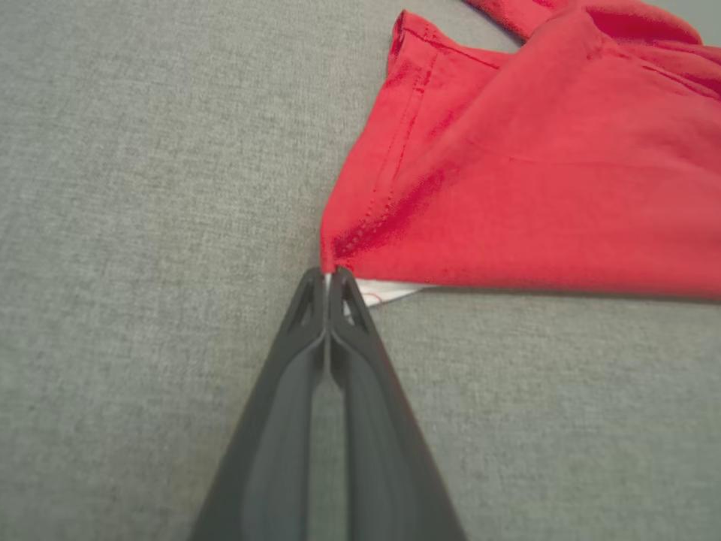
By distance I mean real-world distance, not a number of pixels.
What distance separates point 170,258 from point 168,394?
0.120 feet

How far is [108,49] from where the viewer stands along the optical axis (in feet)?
0.42

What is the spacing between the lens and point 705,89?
8.82 inches

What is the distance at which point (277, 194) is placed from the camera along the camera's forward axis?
4.58 inches

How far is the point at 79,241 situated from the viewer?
91 mm

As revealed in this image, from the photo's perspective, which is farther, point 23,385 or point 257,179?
point 257,179

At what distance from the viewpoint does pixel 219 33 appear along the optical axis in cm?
14.9

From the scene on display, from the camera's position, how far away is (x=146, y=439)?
7.9cm

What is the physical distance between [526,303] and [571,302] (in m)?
0.02

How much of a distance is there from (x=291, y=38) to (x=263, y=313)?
0.13 metres

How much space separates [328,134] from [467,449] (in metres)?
0.11

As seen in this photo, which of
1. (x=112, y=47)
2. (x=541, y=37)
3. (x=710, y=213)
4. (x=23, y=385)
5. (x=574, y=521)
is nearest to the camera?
(x=23, y=385)

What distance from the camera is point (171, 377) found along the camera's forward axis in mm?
85

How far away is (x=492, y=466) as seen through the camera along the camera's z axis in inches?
4.00

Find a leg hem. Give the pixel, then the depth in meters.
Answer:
[362,232], 0.117 meters

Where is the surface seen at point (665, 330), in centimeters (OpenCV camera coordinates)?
(10.6, 2.1, 13.8)

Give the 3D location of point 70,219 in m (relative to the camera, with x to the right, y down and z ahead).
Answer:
(-0.082, -0.015, 0.093)

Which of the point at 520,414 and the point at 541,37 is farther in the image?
the point at 541,37
